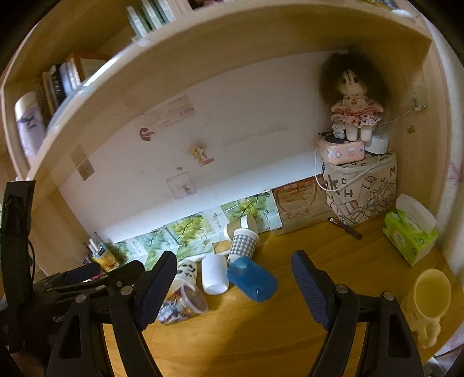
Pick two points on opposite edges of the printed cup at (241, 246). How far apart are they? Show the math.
True size: about 5.8 cm
Endpoints: (231, 244), (254, 250)
Size in the image = sqrt((254 - 231)^2 + (250 - 244)^2) = 24 px
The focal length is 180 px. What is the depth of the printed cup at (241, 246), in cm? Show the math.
Distance = focal length * true size / size in the image = 180 * 5.8 / 24 = 43.5 cm
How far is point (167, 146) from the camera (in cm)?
43.0
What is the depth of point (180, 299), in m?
0.326
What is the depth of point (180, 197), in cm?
51.1
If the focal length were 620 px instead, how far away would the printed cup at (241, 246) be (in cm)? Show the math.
Distance = focal length * true size / size in the image = 620 * 5.8 / 24 = 149.8 cm
